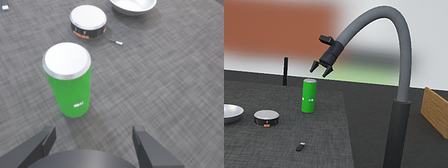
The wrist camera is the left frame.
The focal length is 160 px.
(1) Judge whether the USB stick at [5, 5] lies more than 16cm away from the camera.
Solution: yes
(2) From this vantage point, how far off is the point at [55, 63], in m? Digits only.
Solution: 0.169
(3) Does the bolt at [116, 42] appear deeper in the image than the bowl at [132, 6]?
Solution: no
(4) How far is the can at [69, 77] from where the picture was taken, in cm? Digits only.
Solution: 16.5
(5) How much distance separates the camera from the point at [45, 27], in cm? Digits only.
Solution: 37.6
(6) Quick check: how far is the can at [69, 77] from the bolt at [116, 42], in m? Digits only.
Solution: 0.237
